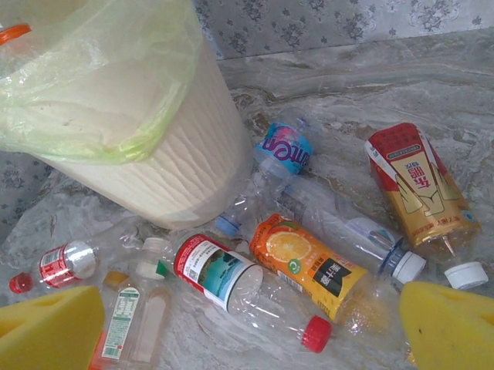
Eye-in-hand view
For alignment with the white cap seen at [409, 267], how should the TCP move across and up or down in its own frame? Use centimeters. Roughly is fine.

Right 16 centimeters / down 12 centimeters.

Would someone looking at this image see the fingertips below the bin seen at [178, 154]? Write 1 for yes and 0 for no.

1.

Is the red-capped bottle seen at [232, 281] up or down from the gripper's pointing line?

Down.

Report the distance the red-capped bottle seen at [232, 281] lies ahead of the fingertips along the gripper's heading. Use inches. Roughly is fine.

7 inches.

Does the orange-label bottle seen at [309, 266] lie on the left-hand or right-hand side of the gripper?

Right.

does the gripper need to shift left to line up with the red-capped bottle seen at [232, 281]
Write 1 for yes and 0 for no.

1

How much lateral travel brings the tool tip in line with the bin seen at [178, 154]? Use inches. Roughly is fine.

Left 3 inches.

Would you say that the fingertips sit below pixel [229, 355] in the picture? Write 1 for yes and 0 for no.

0.

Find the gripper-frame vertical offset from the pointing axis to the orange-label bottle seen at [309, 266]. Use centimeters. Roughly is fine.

Down 13 centimeters.

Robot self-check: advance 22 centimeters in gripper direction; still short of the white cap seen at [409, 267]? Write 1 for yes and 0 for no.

0

